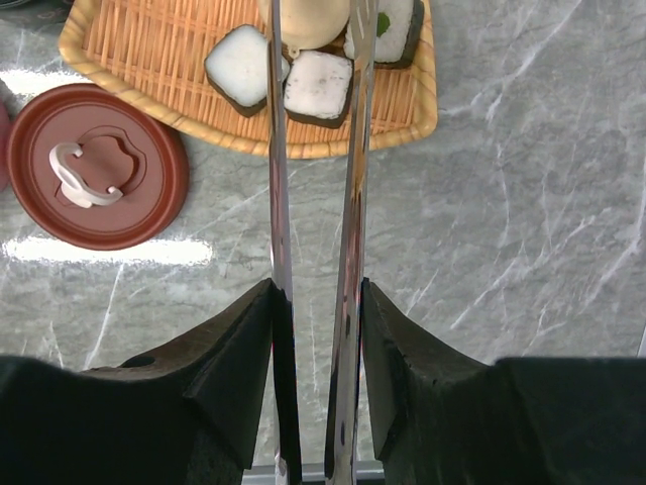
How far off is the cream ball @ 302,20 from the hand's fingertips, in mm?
~173 mm
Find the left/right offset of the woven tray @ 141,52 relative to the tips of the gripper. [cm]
Left: 11.4 cm
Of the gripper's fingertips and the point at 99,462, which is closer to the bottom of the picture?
The point at 99,462
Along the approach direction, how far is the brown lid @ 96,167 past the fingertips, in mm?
~127 mm
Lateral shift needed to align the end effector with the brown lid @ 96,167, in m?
Left: 0.155 m
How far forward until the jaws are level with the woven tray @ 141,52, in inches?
~6.5 in
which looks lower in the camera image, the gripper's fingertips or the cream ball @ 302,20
The gripper's fingertips
